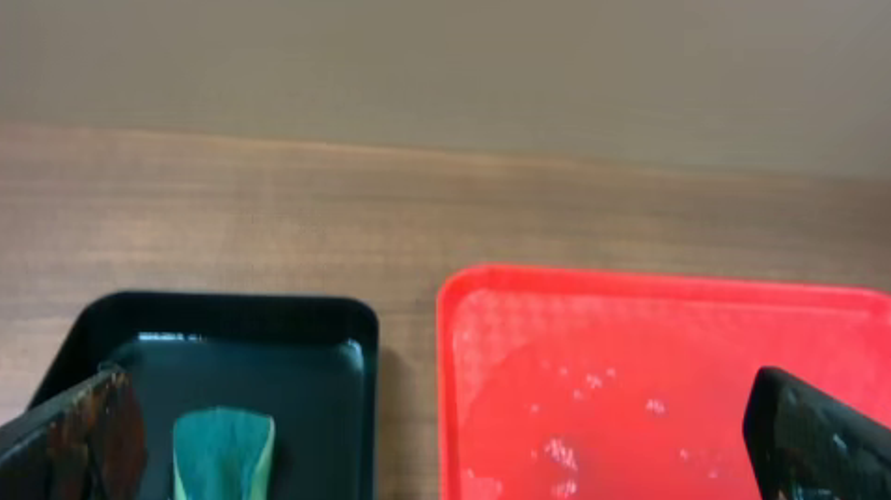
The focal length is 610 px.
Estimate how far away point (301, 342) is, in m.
0.41
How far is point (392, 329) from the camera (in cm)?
43.7
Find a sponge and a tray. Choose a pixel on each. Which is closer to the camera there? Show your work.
Sponge: at (224, 463), depth ≈ 31.3 cm
Tray: at (224, 314), depth ≈ 39.8 cm
Compare the depths: 31.3 < 39.8
Closer to the camera: sponge
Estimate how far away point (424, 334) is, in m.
0.43
